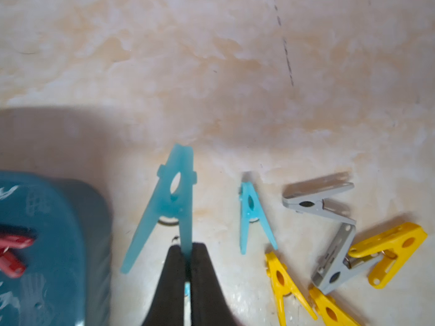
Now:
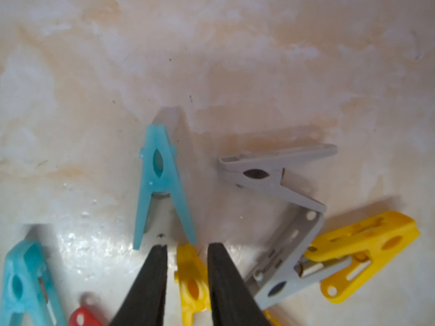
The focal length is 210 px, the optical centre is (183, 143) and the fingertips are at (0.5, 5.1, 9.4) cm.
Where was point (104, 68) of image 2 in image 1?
[214, 155]
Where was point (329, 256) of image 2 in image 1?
[365, 253]
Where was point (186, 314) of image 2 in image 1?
[277, 296]
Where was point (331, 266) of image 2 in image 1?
[368, 260]
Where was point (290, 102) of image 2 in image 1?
[319, 161]
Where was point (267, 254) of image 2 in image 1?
[324, 256]
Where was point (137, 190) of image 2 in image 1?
[238, 219]
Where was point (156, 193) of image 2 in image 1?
[251, 220]
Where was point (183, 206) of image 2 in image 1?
[267, 227]
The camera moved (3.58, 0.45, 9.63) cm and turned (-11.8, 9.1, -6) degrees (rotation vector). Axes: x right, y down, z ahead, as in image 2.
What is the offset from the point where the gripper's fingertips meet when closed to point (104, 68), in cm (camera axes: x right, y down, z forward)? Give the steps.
Same point in image 1: (214, 155)
Lens distortion: small
Corrected for the turn = (214, 155) rotated by (11.8, -9.1, 6) degrees = (181, 113)
Disparity in x = 181 - 104 = 77 px
Pixels from centre = 181 - 183 = -2 px
Depth = (focal length · move right - pixels from centre · move ahead) / disparity = (210 · 3.58 - (-2) · 9.63) / 77 = (751.8 - (-19.26)) / 77 = 771.06 / 77 = 10.0 cm
Right of the camera ≈ -3.8 cm
Down from the camera ≈ -3.4 cm
Offset = (right, down, depth) - fingertips = (-3.8, -3.4, 10.0) - (0.5, 5.1, 9.4) = (-4.3, -8.5, 0.6) cm
If I closed now, would that point be between the fingertips? no
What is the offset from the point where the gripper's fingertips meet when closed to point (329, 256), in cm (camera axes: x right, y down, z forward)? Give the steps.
Same point in image 1: (365, 253)
Lens distortion: small, but non-square pixels can throw off triangulation
Depth by eye ≈ 10.2 cm
Right of the camera ≈ 7.2 cm
Down from the camera ≈ 5.1 cm
Offset = (right, down, depth) - fingertips = (7.2, 5.1, 10.2) - (0.5, 5.1, 9.4) = (6.7, 0.0, 0.8) cm
If I closed now, would that point be between the fingertips? no
